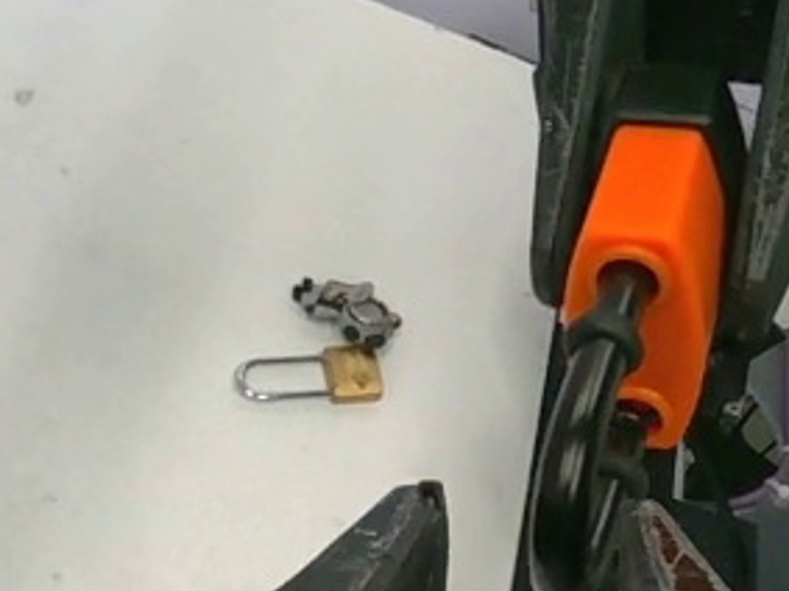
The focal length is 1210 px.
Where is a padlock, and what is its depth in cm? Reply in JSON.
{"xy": [349, 363], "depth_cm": 63.8}
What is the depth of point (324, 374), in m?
0.637
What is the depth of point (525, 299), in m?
0.718
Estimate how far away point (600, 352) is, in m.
0.152
